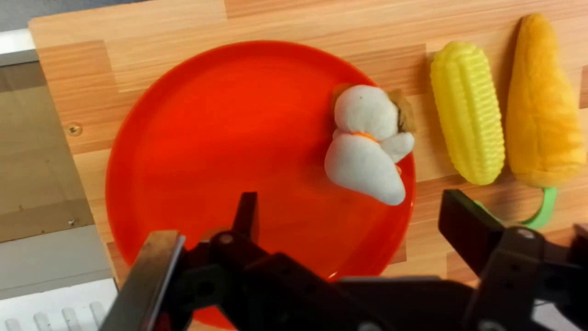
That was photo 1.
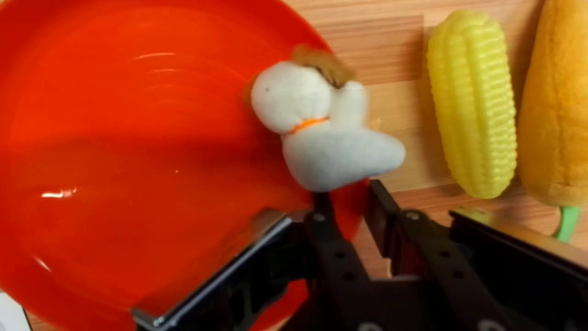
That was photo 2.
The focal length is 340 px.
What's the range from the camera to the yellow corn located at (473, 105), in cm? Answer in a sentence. I'd say 14.4 centimeters.
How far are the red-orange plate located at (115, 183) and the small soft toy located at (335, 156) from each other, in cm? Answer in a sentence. The distance is about 11.2 centimeters.
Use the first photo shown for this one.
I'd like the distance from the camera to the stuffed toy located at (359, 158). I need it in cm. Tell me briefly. 19.2 centimeters or so.
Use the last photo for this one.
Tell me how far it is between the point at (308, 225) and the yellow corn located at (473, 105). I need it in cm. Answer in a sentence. I'd say 8.9 centimeters.
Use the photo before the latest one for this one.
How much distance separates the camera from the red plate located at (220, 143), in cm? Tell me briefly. Depth: 21.2 centimeters.
